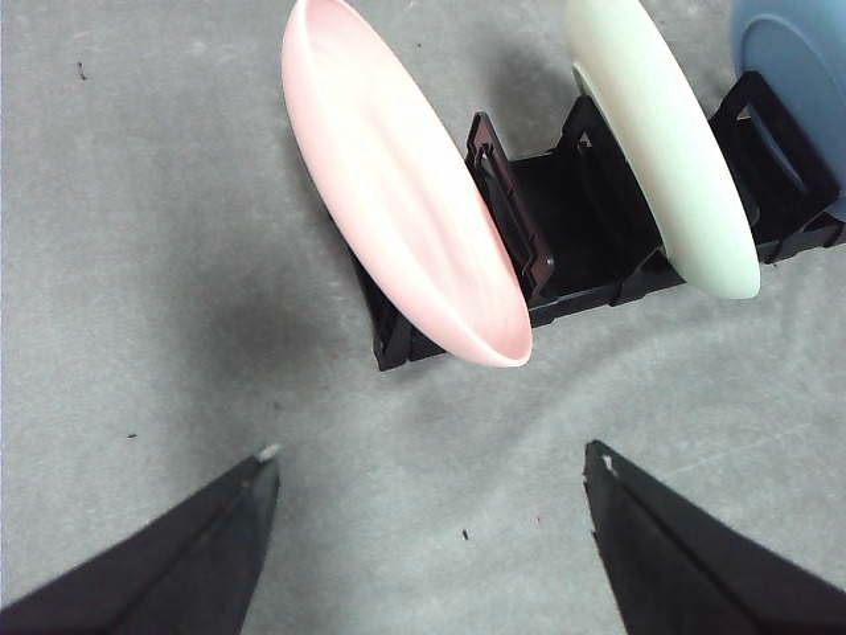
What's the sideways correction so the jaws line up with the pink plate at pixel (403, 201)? Left 1.7 centimetres.
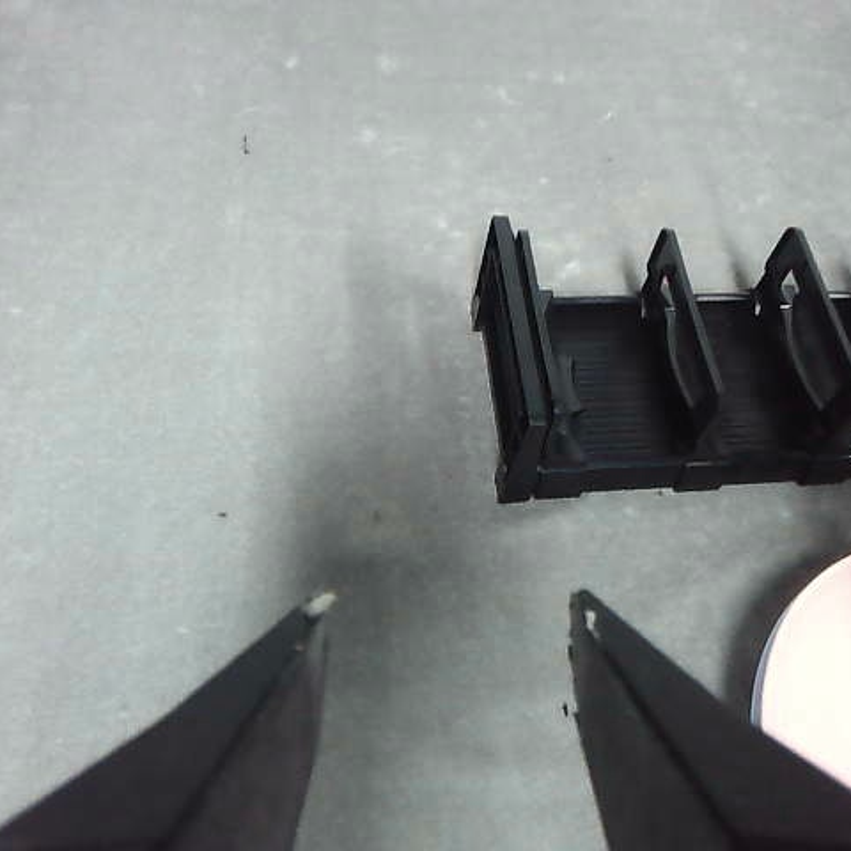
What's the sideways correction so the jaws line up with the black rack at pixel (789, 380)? Right 18.0 centimetres.
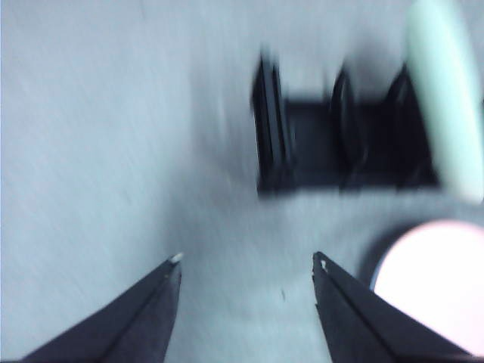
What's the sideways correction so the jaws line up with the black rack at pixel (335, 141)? Right 10.3 centimetres.
